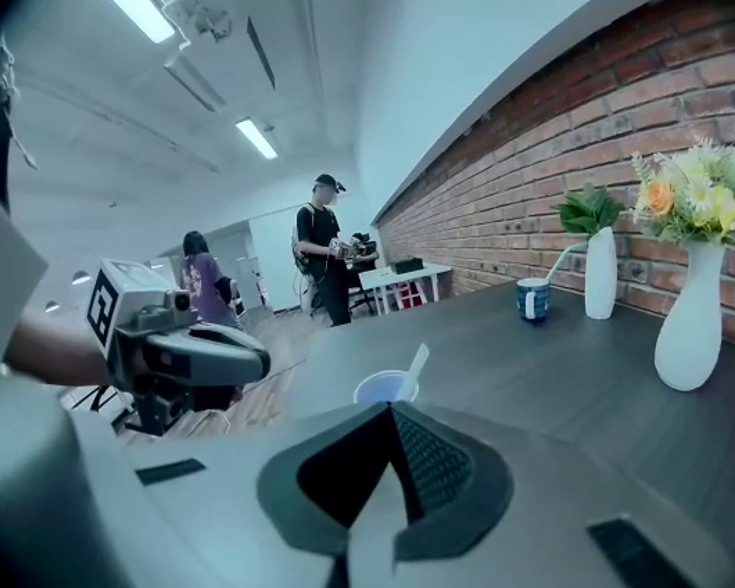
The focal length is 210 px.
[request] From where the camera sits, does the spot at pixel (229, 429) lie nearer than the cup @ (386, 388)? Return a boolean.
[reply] False
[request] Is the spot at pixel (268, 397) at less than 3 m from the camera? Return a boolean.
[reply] True
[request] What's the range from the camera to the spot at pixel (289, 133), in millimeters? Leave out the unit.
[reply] 3091
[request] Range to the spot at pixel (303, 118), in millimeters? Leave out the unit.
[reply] 2740
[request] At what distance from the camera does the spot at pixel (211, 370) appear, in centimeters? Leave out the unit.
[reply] 14.1
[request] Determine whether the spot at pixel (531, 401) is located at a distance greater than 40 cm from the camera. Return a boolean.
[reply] False
